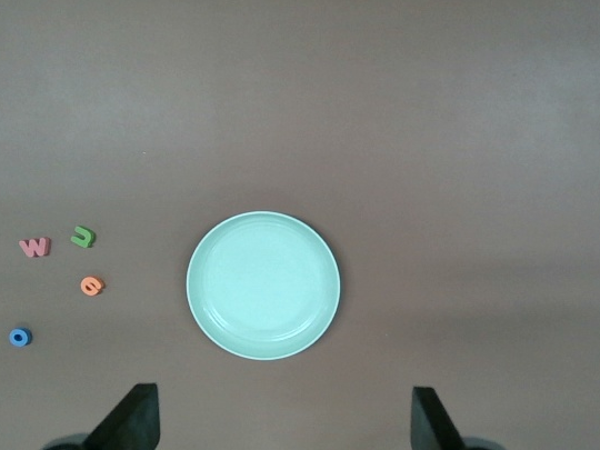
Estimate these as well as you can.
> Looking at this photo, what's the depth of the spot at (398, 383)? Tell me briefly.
Estimated at 59.0 cm.
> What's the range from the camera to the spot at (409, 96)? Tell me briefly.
Maybe 54.1 cm.
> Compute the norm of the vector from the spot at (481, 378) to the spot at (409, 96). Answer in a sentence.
I get 39.7 cm.
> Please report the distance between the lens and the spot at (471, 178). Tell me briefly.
Around 55.0 cm.
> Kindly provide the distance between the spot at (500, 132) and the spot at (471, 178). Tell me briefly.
Around 6.7 cm.
